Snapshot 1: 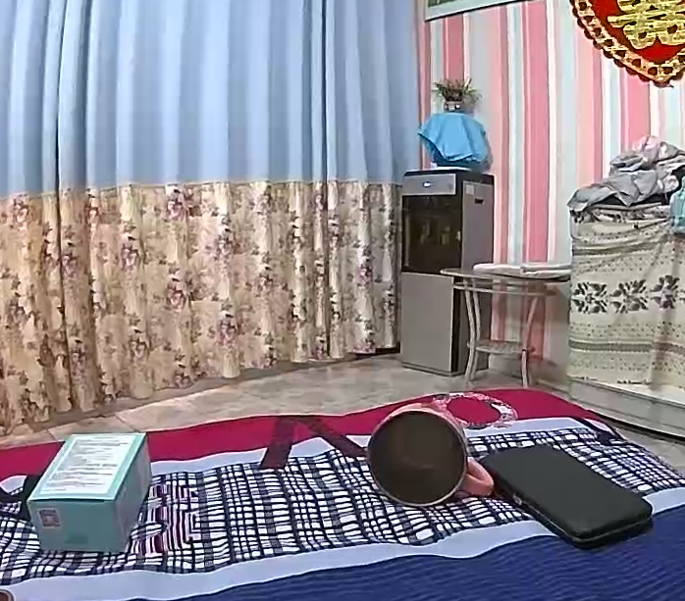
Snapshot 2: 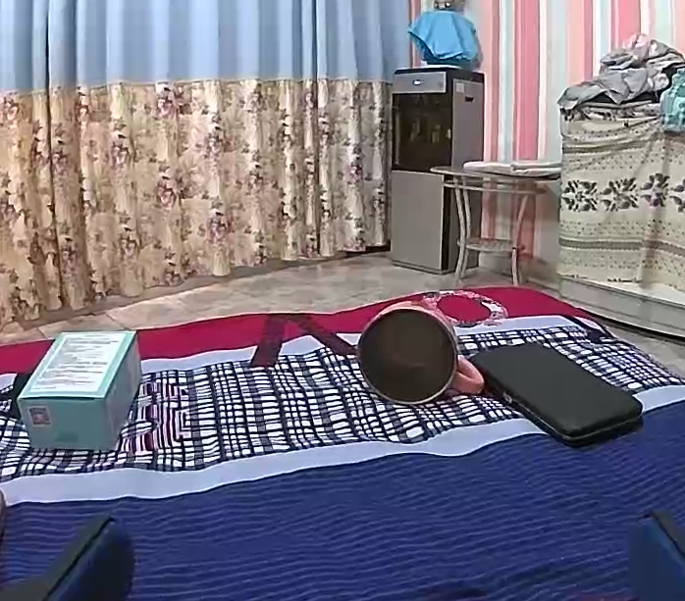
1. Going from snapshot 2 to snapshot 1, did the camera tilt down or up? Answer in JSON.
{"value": "up"}
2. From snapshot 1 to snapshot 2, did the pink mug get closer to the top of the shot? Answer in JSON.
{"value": "yes"}
